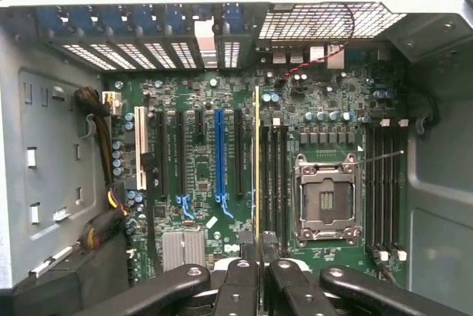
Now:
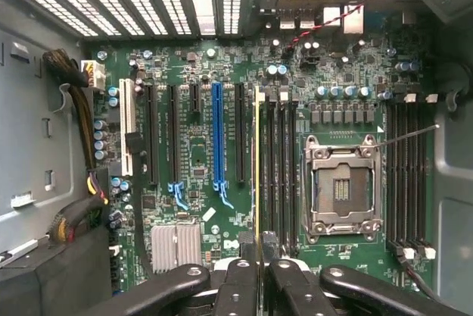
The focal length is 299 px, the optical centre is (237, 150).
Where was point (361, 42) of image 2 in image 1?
[343, 74]
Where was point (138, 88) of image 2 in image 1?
[151, 114]
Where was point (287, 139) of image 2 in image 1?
[280, 157]
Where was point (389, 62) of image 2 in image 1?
[368, 90]
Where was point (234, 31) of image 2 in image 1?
[234, 65]
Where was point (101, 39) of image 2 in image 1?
[118, 71]
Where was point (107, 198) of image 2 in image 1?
[125, 209]
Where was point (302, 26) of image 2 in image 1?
[292, 60]
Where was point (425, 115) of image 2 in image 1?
[399, 136]
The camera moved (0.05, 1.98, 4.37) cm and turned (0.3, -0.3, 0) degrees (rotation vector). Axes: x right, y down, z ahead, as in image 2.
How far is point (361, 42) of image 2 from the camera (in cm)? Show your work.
In image 1: (343, 74)
Lens distortion: small
With the camera's turn undone = (343, 74) rotated by (-0.3, 0.3, 0) degrees = (345, 76)
Parallax in y = 76 − 42 = 34 px
Pixels from centre = 76 − 150 = -74 px
Depth = (focal length × move down − pixels from centre × move ahead) ÷ parallax = (299 × 1.98 − (-74) × 4.37) ÷ 34 = (592.02 − (-323.38)) ÷ 34 = 915.4 ÷ 34 = 26.9 cm
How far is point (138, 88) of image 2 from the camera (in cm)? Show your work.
In image 1: (151, 114)
Lens distortion: small
With the camera's turn undone = (151, 114) rotated by (-0.3, 0.3, 0) degrees = (153, 116)
Parallax in y = 116 − 88 = 28 px
Pixels from centre = 116 − 150 = -34 px
Depth = (focal length × move down − pixels from centre × move ahead) ÷ parallax = (299 × 1.98 − (-34) × 4.37) ÷ 28 = (592.02 − (-148.58)) ÷ 28 = 740.6 ÷ 28 = 26.4 cm
